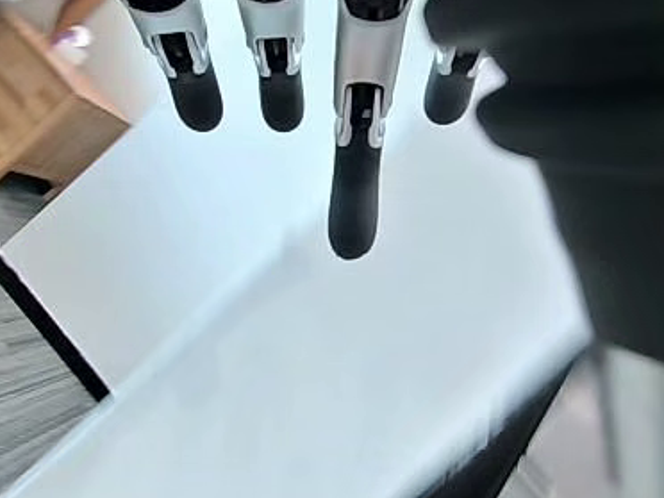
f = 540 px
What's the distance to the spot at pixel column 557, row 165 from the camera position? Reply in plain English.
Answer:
The distance from the camera to the spot at pixel column 557, row 165 comes out to 65 millimeters.
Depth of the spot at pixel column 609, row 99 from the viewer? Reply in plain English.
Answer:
The camera is separated from the spot at pixel column 609, row 99 by 57 millimeters.
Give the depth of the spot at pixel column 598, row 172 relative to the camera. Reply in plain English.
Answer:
Seen from the camera, the spot at pixel column 598, row 172 lies at a depth of 62 millimeters.
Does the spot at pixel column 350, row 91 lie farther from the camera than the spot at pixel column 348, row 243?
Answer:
No
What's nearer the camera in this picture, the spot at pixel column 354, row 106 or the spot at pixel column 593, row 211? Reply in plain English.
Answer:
Checking the spot at pixel column 354, row 106 against the spot at pixel column 593, row 211, the one with less depth is the spot at pixel column 593, row 211.
